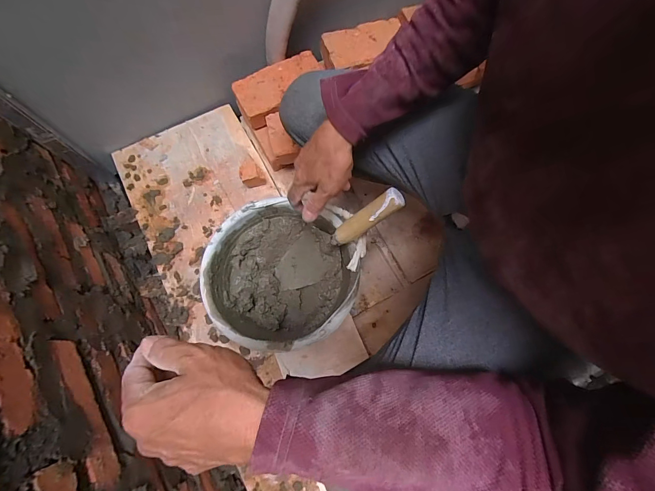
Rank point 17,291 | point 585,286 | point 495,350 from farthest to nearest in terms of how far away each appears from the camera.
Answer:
1. point 17,291
2. point 495,350
3. point 585,286

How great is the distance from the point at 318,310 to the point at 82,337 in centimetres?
34.0

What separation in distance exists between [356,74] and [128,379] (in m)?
0.392

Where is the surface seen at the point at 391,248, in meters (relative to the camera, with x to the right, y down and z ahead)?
(0.142, 0.007, 0.702)

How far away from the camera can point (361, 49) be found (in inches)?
27.77

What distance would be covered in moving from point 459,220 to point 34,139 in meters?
0.745

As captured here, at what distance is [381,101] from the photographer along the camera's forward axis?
0.355m

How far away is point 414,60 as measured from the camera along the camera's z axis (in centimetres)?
33.8

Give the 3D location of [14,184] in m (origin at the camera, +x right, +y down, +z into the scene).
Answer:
(-0.459, -0.090, 0.483)

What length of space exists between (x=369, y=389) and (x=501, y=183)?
20.6cm

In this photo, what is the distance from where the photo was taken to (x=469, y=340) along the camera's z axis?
0.316m

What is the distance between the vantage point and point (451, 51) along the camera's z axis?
1.093 feet

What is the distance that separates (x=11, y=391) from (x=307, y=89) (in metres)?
0.508

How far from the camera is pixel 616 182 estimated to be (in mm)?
168

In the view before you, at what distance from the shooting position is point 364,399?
23.1 centimetres

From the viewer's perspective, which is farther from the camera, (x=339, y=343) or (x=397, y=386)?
(x=339, y=343)

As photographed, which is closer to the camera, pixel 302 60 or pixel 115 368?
pixel 115 368

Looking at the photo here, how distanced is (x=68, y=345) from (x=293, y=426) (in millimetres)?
373

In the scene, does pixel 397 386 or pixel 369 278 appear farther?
pixel 369 278

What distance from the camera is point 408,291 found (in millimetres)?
680

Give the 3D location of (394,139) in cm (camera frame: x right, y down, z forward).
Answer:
(9.8, -15.5, 45.9)

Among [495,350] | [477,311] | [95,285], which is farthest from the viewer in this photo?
[95,285]

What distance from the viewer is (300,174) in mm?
417
